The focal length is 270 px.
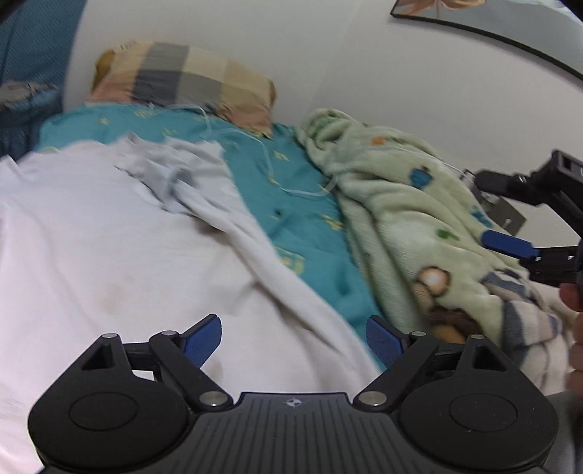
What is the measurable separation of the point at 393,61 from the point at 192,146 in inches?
40.25

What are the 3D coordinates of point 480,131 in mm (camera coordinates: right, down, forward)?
(607, -403, 671)

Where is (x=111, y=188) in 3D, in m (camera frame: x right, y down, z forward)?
(-0.265, -0.095, 0.321)

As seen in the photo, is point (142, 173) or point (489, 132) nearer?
point (142, 173)

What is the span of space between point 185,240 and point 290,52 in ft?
4.347

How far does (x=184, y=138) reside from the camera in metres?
0.609

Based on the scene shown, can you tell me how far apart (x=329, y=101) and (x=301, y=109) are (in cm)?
20.5

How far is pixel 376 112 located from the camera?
1034 mm

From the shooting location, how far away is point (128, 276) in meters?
0.240

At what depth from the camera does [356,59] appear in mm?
1092

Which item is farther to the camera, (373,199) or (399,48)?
(399,48)

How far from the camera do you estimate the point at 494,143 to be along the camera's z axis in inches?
25.04

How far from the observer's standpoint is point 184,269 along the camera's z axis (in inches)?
10.90

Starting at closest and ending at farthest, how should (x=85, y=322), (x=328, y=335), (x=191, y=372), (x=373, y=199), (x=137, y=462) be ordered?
(x=137, y=462), (x=191, y=372), (x=85, y=322), (x=328, y=335), (x=373, y=199)

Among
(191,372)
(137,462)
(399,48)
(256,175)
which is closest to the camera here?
(137,462)

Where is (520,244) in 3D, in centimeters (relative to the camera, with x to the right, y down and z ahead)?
(20.4, -0.8, 18.4)

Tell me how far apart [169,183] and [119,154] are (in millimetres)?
195

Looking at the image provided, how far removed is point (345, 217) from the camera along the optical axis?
1.955ft

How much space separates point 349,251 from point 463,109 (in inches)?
27.81

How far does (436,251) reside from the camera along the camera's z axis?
0.357 metres

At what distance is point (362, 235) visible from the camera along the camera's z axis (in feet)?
1.600

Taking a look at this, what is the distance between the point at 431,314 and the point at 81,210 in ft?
1.573

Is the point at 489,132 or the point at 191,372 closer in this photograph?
the point at 191,372
